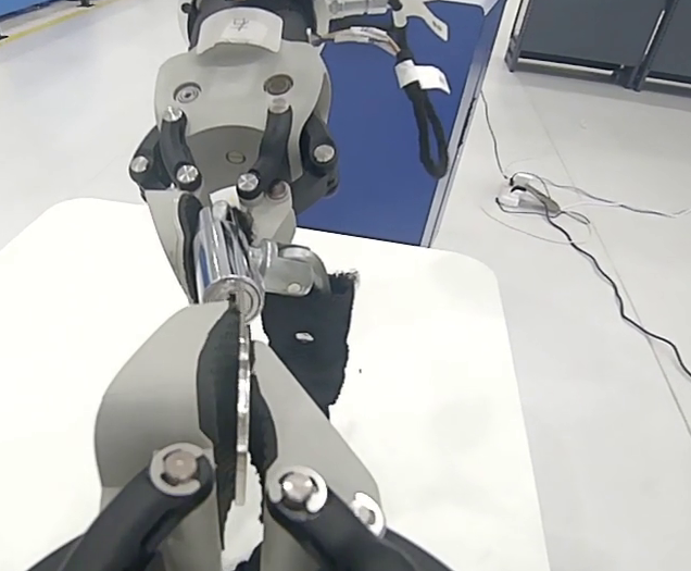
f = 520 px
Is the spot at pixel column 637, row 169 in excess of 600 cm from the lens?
no
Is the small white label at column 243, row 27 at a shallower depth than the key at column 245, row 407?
no
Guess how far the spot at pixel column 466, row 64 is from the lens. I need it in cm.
104.4 cm
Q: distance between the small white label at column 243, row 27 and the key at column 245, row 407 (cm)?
18.2 cm
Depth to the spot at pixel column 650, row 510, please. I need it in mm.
1171 mm
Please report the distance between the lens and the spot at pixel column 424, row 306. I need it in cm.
60.2 cm
